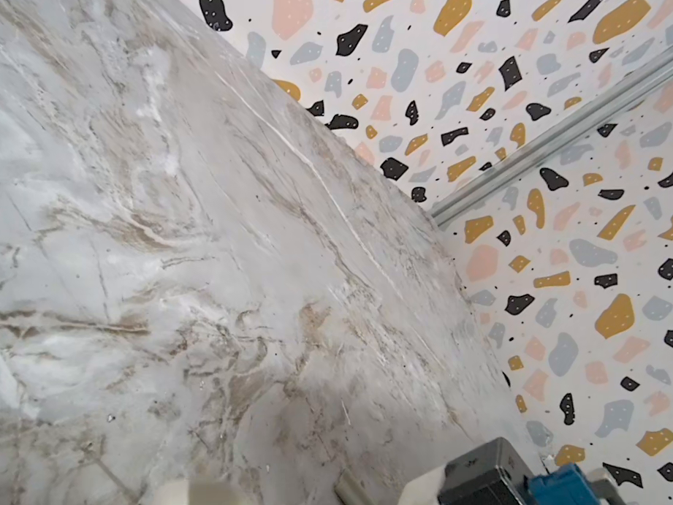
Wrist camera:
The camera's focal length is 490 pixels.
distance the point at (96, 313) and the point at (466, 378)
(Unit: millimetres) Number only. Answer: 522
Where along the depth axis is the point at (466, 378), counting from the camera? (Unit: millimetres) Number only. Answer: 649
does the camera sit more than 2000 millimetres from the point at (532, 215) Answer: no
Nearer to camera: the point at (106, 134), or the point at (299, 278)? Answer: point at (106, 134)
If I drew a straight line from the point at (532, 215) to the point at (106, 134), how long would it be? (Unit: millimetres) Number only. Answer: 781
